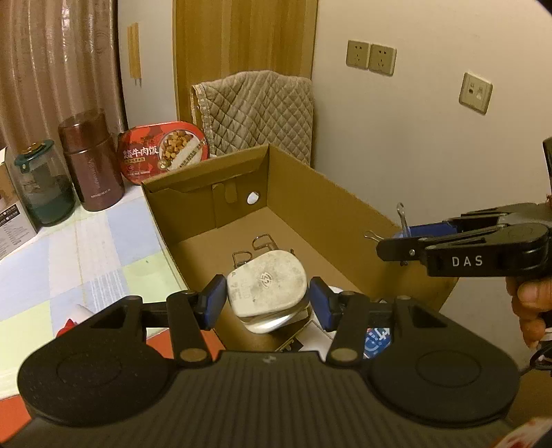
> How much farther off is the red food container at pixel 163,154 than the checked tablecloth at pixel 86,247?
Something like 13.4 centimeters.
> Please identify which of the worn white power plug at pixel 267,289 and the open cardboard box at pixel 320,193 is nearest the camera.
Should be the worn white power plug.
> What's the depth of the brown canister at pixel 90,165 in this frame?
Estimated at 40.1 centimeters.
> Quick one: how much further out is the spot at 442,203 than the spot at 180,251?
26.6 centimeters behind.
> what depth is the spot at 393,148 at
The camera is 71.8 centimeters from the spot at 393,148.
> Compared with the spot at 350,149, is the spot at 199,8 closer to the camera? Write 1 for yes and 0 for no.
1
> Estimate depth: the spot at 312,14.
Its depth is about 65.8 centimeters.
